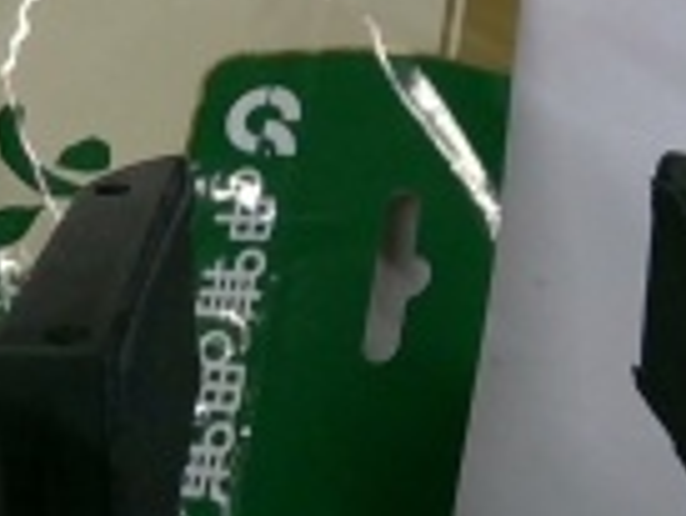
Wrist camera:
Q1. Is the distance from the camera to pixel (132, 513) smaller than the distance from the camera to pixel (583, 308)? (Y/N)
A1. Y

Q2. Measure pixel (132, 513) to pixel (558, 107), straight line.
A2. 4.4in

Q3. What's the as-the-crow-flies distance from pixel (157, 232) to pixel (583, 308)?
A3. 3.4in

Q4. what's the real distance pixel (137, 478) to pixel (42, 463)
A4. 0.3in

